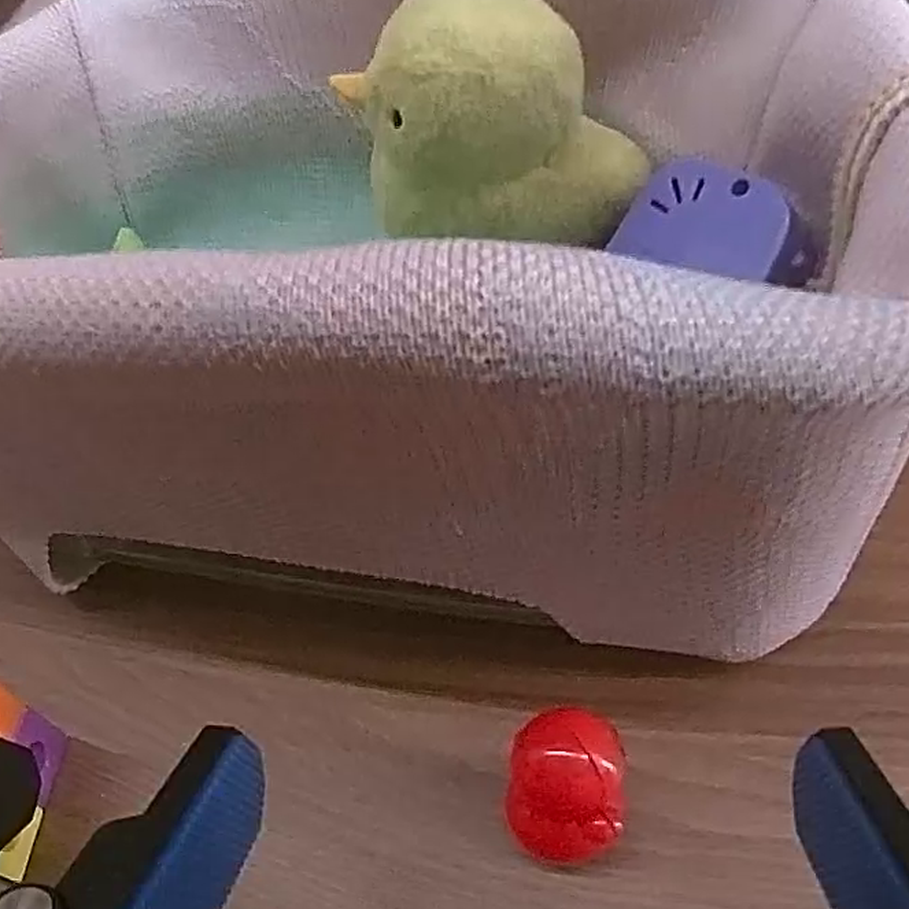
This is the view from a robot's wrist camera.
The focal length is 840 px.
(1) If this photo were flipped left-to-right, would the purple toy @ x=710, y=224 appear to the left or right of the green plush bird?
Solution: left
(2) If the gripper drifted off the purple toy @ x=710, y=224 and ended up over the green plush bird, which way did it drift, right or left?
Solution: left
(3) If the photo were a map with north at the top, would the green plush bird be south of the small red toy @ x=566, y=786?
Solution: no
